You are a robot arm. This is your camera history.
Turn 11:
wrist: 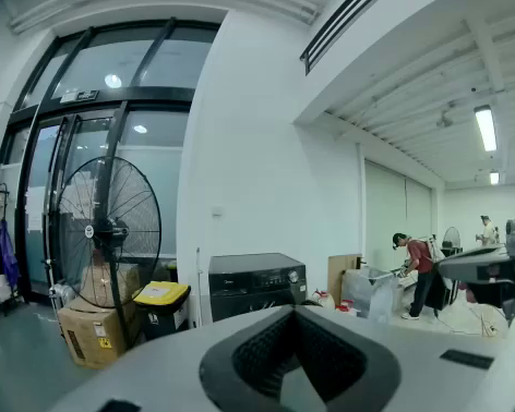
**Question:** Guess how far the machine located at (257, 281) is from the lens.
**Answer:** approximately 0.88 m

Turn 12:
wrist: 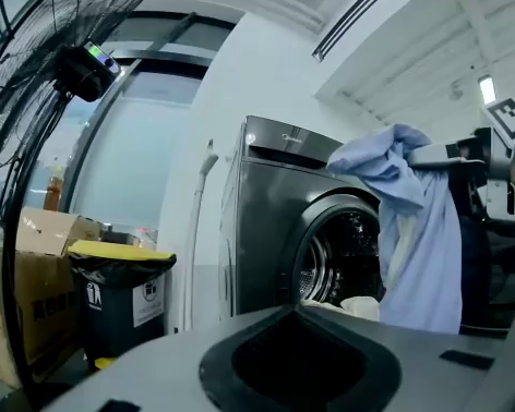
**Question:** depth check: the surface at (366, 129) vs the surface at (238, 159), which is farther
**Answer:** the surface at (366, 129)

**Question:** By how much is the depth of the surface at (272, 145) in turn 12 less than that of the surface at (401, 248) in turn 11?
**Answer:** 2.17 m

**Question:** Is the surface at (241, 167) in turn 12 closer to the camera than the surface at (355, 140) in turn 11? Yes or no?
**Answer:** yes

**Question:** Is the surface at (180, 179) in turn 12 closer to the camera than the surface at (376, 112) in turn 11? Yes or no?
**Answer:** yes

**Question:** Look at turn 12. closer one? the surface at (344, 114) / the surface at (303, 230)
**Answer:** the surface at (303, 230)

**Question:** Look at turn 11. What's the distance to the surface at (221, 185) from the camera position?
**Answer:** approximately 1.67 m

